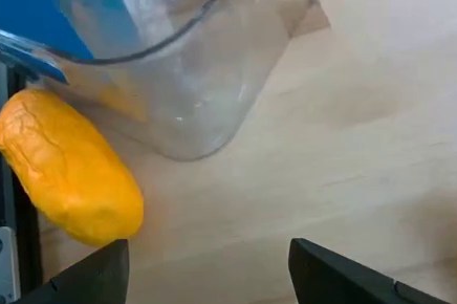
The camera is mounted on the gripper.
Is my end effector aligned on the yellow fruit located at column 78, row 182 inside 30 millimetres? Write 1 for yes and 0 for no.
0

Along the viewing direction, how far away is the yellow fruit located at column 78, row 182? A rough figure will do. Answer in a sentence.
The range from the camera to the yellow fruit located at column 78, row 182 is 159 millimetres.

